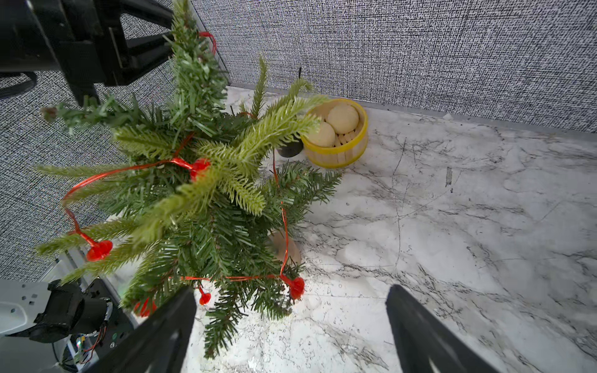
What is the current distance between the fingertips and the yellow-rimmed basket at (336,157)?

417 mm

